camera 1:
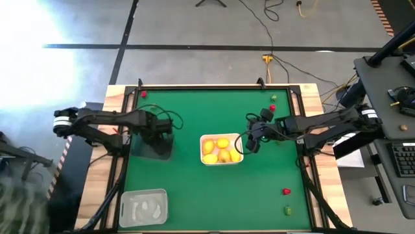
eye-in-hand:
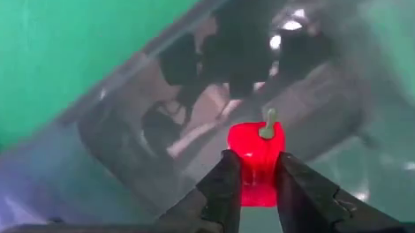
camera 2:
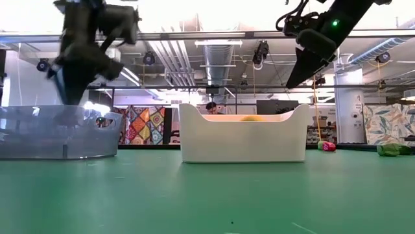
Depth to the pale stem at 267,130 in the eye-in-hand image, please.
4.0in
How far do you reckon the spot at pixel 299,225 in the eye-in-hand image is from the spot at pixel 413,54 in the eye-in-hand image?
6.0in
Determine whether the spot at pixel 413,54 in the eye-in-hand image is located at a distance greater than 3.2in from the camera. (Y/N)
Y
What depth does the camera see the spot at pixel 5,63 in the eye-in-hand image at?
7.3in
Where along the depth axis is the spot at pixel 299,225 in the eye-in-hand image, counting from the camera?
2.9in
